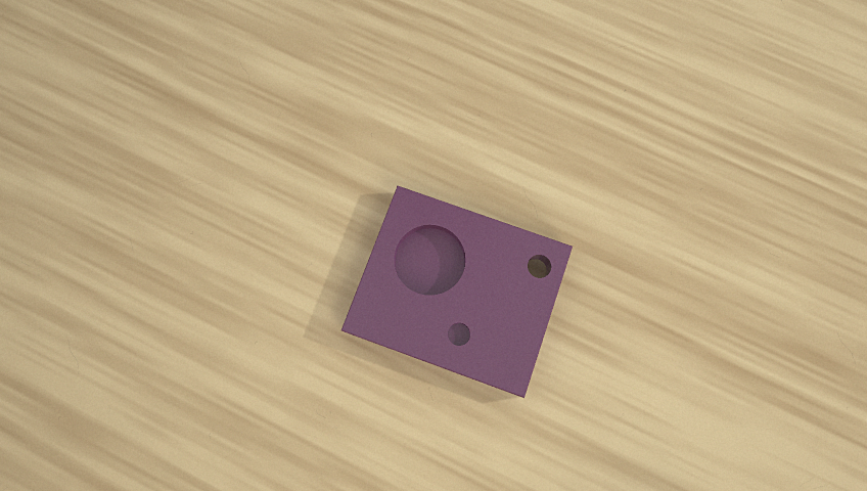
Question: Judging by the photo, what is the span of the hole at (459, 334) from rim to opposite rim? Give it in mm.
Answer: 10

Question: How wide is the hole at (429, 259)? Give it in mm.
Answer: 32

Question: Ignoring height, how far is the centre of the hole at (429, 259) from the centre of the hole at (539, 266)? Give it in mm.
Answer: 49

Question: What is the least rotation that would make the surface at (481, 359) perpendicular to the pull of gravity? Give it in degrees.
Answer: 0

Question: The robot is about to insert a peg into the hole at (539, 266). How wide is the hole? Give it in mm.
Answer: 11

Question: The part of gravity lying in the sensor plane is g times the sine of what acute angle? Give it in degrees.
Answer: 12

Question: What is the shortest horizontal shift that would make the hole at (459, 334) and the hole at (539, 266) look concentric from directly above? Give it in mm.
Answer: 47

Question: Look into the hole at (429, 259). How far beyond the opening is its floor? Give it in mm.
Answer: 7

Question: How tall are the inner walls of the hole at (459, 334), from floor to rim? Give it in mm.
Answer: 4

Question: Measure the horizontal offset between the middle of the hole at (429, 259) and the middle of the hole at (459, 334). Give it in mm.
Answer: 35

